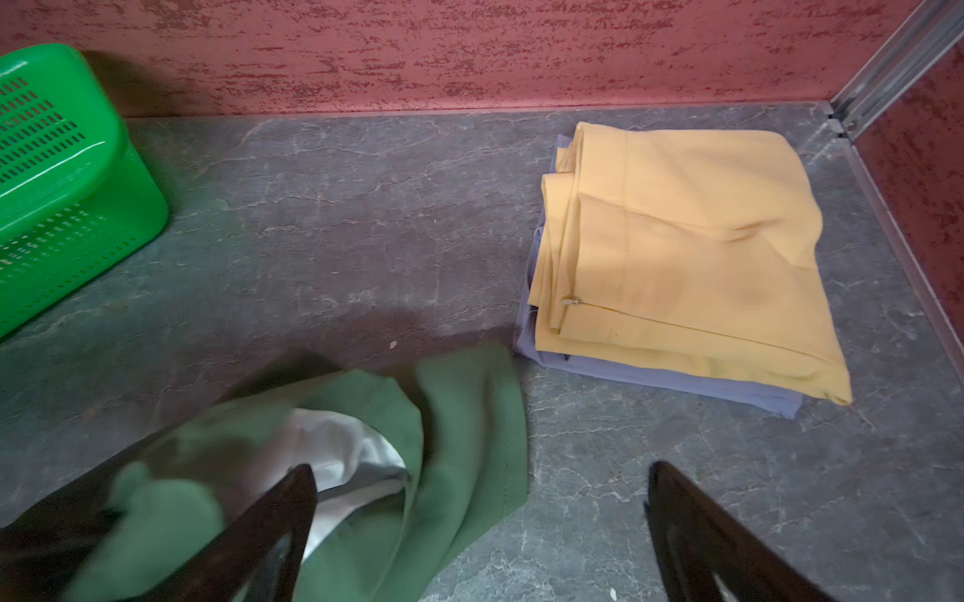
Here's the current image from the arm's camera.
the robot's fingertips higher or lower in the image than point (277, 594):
higher
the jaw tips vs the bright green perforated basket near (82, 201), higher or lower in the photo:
lower
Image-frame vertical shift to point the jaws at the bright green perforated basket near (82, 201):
up
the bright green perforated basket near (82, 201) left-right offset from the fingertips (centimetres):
left: 35.1
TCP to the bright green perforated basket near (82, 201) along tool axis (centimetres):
23.5
